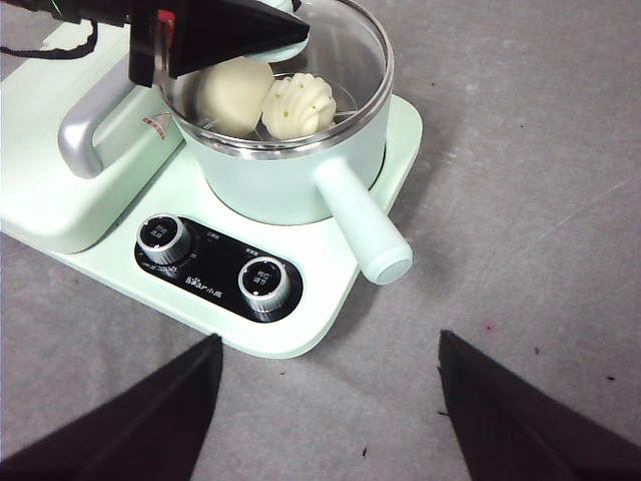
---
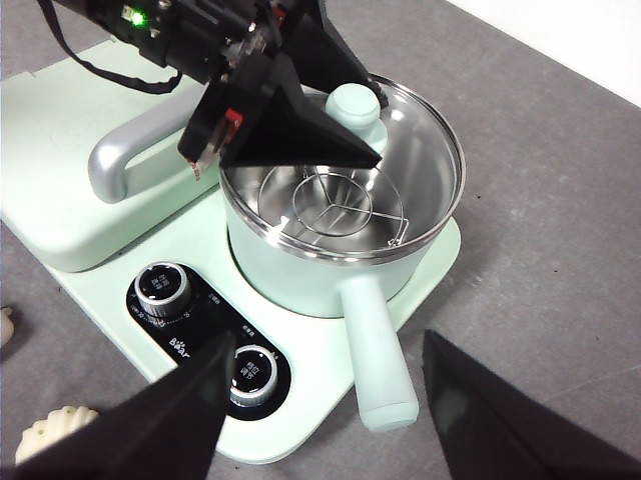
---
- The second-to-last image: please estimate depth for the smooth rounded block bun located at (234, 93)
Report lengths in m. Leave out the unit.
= 0.326
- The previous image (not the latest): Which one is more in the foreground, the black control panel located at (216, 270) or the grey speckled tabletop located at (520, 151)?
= black control panel
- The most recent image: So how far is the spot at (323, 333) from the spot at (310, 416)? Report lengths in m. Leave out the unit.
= 0.055
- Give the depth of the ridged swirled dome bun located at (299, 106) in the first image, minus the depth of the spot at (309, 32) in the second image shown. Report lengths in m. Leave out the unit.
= 0.064
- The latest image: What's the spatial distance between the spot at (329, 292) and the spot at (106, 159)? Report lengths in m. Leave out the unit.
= 0.165
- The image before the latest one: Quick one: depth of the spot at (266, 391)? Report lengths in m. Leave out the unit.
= 0.338
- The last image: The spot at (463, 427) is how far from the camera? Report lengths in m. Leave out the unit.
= 0.093
